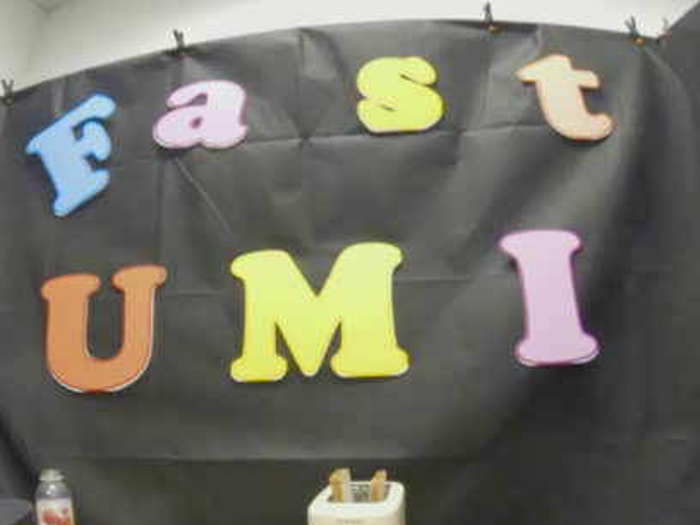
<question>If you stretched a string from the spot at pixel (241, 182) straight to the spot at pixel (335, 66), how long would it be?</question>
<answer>About 437 millimetres</answer>
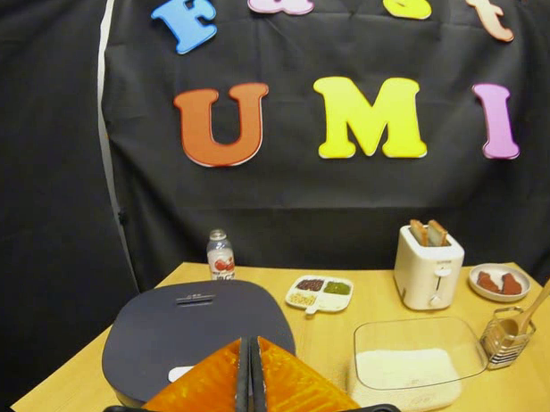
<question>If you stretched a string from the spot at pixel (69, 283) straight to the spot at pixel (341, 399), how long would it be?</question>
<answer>About 993 millimetres</answer>
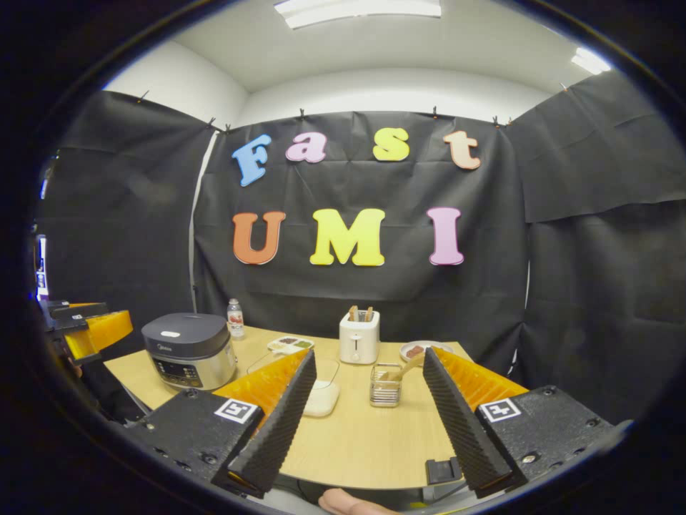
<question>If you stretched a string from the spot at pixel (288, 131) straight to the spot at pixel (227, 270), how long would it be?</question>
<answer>About 992 millimetres</answer>
